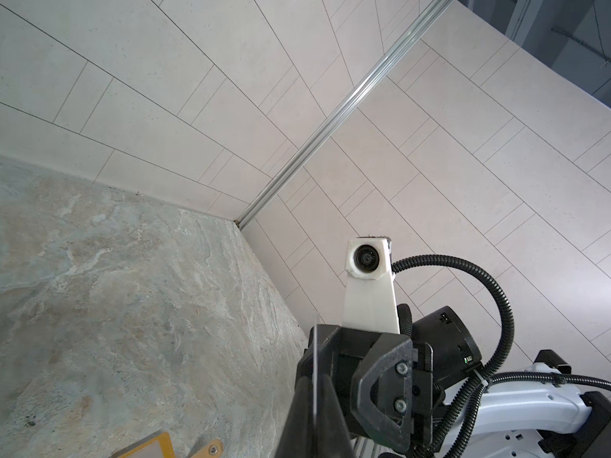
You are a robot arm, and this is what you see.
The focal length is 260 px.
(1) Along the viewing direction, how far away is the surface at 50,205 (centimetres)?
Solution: 43.4 centimetres
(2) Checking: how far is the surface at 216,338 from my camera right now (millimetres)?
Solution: 497 millimetres
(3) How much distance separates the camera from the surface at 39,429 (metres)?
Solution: 0.249 metres
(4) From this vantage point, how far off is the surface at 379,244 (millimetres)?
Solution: 210 millimetres
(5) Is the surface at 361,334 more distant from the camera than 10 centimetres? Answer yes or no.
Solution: Yes
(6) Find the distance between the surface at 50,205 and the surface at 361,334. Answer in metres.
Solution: 0.529 metres
